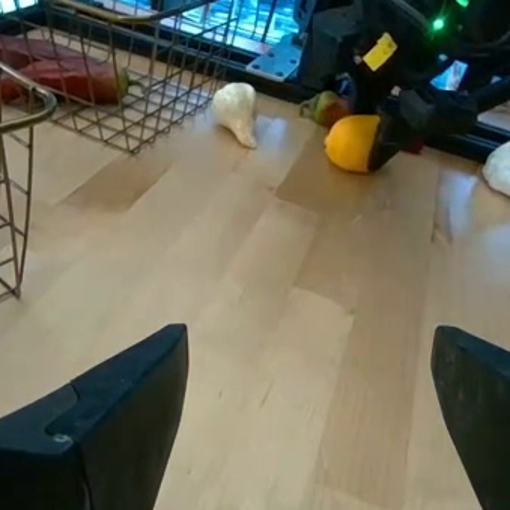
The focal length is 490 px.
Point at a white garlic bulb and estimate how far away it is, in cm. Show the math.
Location: (232, 104)
Endpoints: (233, 83), (234, 136)
Size in pixels = √((234 - 233)² + (136 - 83)²) = 53 px
Real size ≈ 5.3 cm
Depth = focal length · real size / size in pixels = 490 · 5.3 / 53 = 49.0 cm
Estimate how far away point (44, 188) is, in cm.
38.6
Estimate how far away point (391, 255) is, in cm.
40.4
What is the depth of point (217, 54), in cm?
62.1
